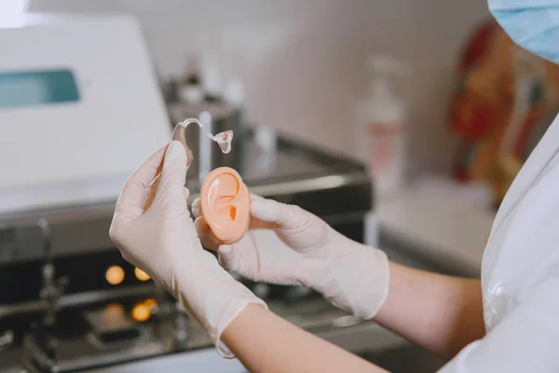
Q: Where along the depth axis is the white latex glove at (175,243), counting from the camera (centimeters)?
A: About 90.5cm.
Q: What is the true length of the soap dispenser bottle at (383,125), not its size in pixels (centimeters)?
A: About 21.2cm.
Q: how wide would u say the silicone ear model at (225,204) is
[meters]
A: About 0.042m.
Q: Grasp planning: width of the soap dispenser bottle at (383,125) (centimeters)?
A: About 7.1cm.
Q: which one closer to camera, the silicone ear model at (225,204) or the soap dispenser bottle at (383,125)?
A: The silicone ear model.
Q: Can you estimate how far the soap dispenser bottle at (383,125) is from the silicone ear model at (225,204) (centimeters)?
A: About 75.6cm.
